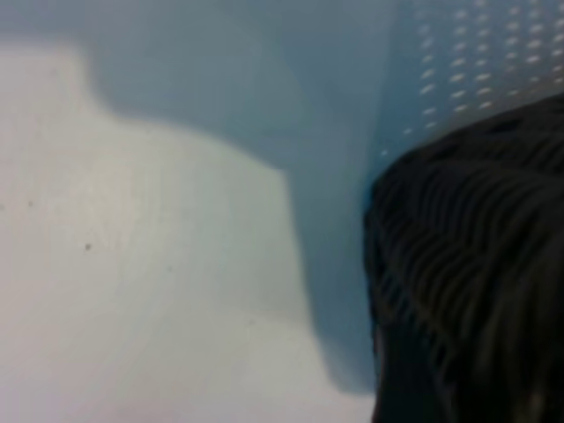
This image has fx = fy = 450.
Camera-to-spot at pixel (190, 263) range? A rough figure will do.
about 176 millimetres
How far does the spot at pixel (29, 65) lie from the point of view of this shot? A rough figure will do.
about 125 millimetres
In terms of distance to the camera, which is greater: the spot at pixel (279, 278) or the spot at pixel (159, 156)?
the spot at pixel (279, 278)
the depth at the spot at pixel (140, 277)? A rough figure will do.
about 171 millimetres
